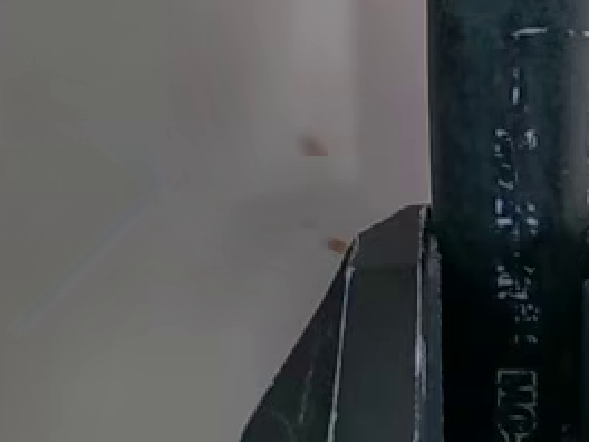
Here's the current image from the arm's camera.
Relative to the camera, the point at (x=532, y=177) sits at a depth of 80 millimeters.
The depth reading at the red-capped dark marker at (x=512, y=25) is 79 millimeters.
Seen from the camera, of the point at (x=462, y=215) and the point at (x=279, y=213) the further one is the point at (x=279, y=213).
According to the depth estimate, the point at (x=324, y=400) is 67 millimeters from the camera.
